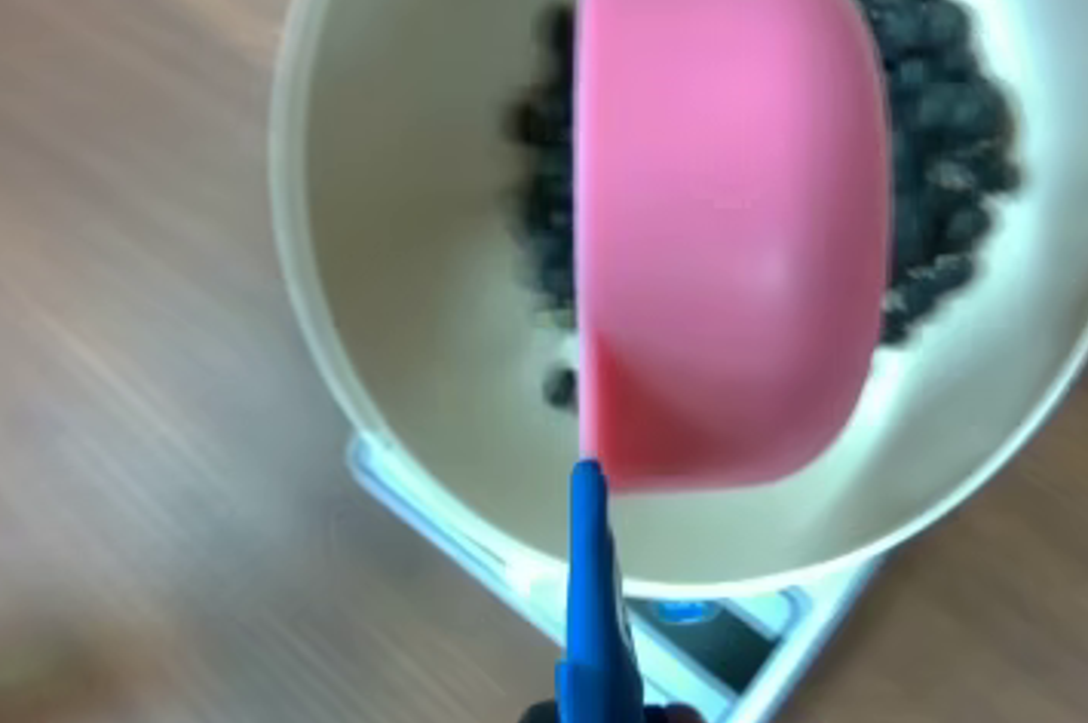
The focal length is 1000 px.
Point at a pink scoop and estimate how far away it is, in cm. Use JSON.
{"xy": [727, 56], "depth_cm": 11.7}
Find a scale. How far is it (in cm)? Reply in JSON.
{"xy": [727, 651], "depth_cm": 27.4}
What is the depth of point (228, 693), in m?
0.388
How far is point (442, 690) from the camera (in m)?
0.343
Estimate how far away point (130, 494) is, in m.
0.399
